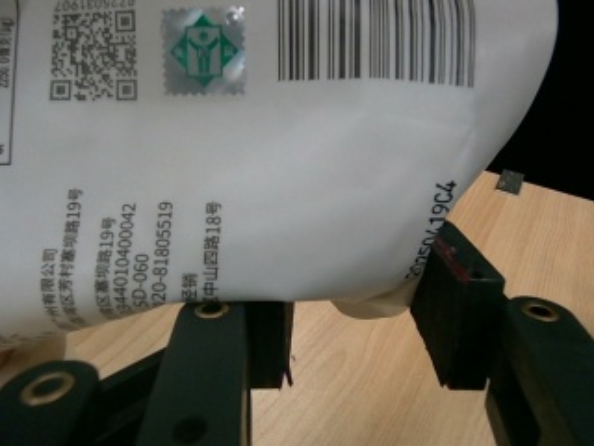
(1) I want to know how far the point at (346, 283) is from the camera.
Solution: About 0.071 meters.
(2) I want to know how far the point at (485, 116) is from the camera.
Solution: About 0.065 meters.
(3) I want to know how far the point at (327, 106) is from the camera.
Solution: About 0.064 meters.
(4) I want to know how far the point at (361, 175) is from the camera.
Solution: About 0.065 meters.
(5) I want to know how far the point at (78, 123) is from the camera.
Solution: About 0.066 meters.
